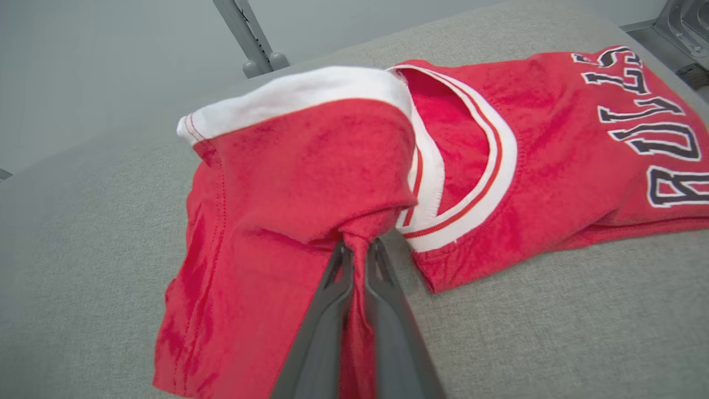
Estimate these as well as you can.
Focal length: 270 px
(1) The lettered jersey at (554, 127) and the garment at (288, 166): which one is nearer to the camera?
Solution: the garment
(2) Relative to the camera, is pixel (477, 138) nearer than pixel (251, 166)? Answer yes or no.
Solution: no
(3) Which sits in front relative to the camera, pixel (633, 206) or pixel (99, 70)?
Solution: pixel (633, 206)
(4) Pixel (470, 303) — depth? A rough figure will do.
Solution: around 0.16m
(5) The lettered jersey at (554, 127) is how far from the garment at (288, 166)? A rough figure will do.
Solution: around 0.17m
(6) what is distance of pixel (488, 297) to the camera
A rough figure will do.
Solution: around 0.16m
